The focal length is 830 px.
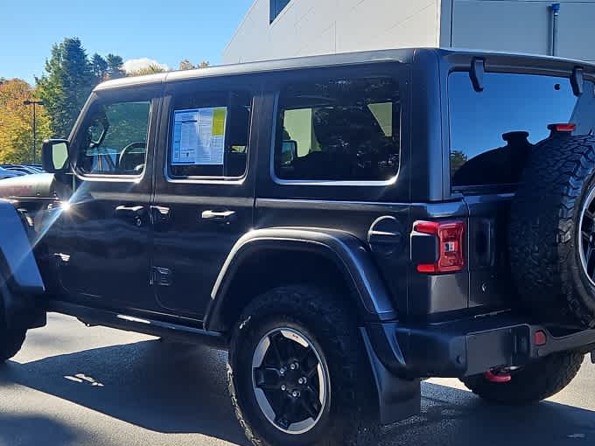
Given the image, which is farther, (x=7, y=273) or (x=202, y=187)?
(x=7, y=273)

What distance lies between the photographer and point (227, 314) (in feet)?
15.0

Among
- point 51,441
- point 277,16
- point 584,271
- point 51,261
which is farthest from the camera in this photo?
point 277,16

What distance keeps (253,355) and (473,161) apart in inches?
58.8

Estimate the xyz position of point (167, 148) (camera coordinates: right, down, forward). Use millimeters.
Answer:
(-797, -458, 5089)

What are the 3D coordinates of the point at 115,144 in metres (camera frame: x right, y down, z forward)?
(-1.22, -0.52, 5.55)

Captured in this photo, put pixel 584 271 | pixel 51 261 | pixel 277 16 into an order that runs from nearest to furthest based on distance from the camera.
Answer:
pixel 584 271 → pixel 51 261 → pixel 277 16

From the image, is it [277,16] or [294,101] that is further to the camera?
[277,16]

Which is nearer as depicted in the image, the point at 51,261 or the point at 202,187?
the point at 202,187

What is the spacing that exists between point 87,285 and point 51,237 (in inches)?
21.6

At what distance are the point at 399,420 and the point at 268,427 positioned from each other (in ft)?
2.50

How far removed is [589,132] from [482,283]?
58.7 inches

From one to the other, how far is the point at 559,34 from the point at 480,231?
14.0 meters

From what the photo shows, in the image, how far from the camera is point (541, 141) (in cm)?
428

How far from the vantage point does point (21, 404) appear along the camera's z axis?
525 cm

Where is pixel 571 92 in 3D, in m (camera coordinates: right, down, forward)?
(1.57, -0.75, 4.79)

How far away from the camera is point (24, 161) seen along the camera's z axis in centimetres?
7219

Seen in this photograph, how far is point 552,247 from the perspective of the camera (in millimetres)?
3750

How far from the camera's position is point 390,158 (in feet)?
13.0

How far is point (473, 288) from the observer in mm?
3925

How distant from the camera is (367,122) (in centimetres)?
413

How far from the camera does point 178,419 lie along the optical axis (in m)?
5.06

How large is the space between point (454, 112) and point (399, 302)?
956mm
